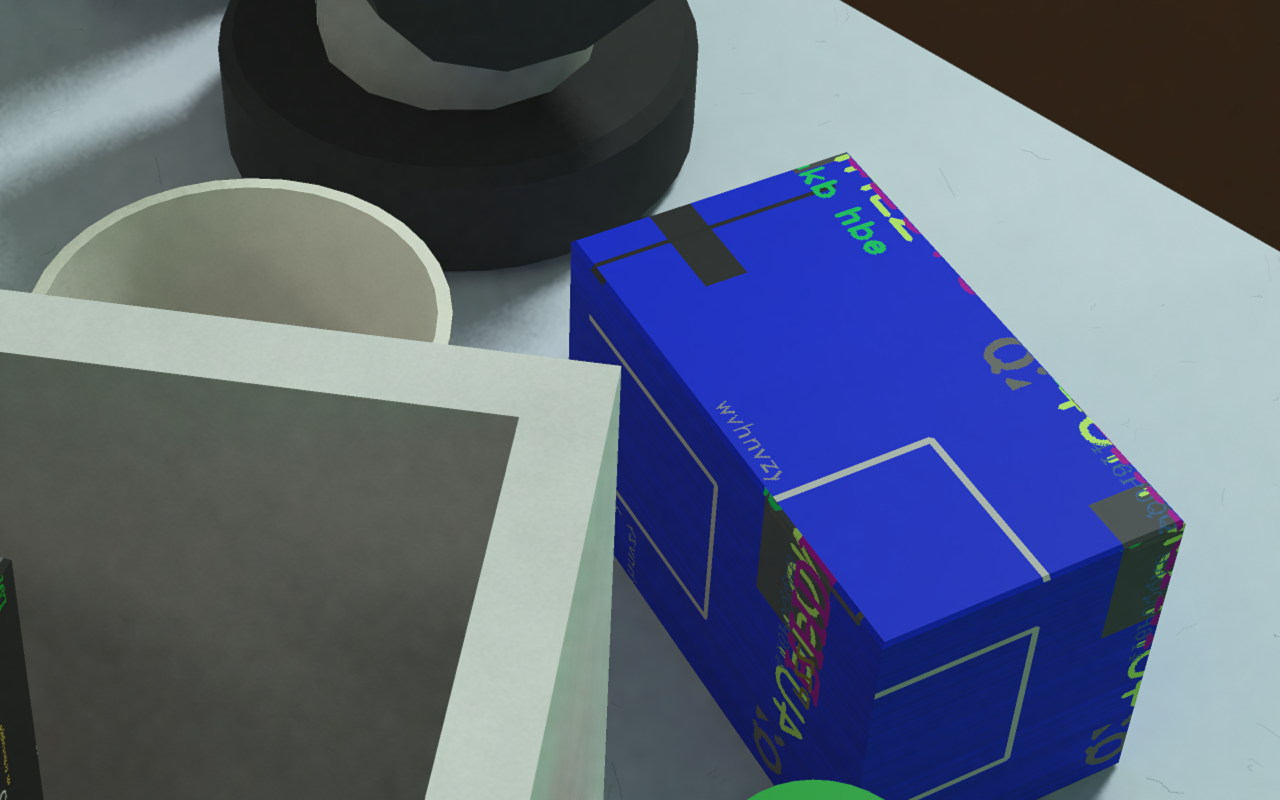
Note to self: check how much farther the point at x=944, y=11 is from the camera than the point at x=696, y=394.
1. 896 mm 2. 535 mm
2.

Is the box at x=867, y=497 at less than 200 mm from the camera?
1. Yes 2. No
2.

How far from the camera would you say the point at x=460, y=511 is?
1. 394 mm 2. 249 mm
1.

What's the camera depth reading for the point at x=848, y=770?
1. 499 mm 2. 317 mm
1.

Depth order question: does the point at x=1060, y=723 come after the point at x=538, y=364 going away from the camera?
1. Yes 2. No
1.

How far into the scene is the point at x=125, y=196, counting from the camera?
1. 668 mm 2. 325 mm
1.

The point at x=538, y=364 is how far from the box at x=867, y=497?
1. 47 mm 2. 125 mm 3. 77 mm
2.

